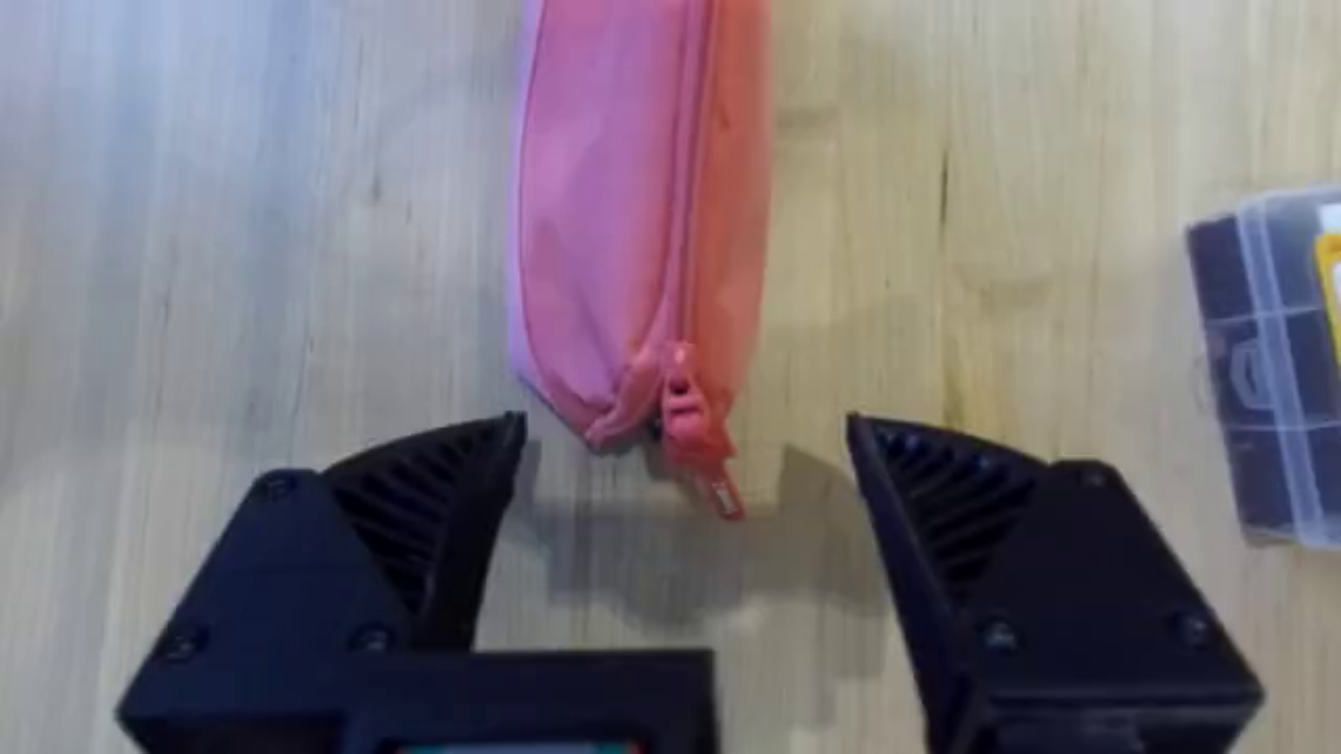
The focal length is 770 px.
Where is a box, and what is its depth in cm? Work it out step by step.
Position in the image: (1279, 359)
Edge pixels: (1263, 195), (1263, 539)
Size in pixels = 539 - 195 = 344 px
Physical size ≈ 13.5 cm
Depth = focal length × physical size / size in pixels = 770 × 13.5 / 344 = 30.2 cm
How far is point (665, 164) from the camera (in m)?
0.20
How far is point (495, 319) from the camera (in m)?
0.27
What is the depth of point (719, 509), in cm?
27.6
